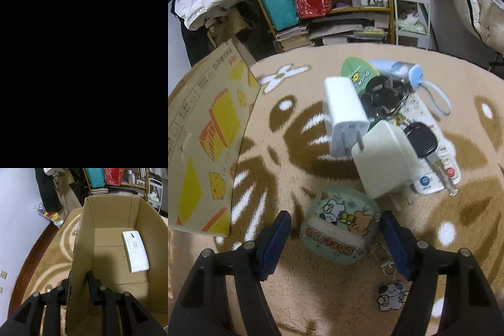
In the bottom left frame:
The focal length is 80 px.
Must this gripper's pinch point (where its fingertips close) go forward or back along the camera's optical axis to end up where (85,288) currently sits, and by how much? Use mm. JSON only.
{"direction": "back", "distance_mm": 23}

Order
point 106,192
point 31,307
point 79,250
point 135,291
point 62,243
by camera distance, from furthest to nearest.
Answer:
1. point 106,192
2. point 62,243
3. point 135,291
4. point 79,250
5. point 31,307

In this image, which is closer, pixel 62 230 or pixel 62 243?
pixel 62 243

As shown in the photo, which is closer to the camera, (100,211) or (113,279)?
(113,279)

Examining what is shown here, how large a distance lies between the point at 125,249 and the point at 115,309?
6.36 inches

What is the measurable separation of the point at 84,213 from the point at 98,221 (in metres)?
0.092

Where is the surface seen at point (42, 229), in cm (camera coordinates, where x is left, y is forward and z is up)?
(56.1, 93.6, 31.0)

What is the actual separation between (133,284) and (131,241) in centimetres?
10.1

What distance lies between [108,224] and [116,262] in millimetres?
115

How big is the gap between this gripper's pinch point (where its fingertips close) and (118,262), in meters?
0.093

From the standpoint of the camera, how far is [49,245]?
28.7cm

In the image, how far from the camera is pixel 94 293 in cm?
7.0

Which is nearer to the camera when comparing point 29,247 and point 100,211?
point 100,211

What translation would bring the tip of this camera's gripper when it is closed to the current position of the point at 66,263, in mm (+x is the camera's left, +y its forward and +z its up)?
(45, 89, 4)

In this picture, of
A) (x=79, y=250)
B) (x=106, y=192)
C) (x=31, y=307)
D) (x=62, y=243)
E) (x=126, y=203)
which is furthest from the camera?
(x=106, y=192)

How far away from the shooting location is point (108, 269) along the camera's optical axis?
0.167 m

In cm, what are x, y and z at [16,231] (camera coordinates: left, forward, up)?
(72.7, 61.2, 22.9)

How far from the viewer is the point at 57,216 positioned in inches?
33.69

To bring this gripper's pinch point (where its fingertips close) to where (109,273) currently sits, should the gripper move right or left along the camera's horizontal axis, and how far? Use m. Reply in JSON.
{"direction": "right", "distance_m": 0.061}

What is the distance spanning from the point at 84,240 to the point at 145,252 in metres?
0.154

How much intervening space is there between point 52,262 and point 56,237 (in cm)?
11.9

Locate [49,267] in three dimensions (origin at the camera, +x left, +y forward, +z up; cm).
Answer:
(10.6, 22.7, -4.8)

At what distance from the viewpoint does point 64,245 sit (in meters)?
0.262

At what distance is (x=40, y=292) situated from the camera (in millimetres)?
185

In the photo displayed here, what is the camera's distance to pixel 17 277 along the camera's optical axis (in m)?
0.687

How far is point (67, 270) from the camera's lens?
204 millimetres

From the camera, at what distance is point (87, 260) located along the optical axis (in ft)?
0.419
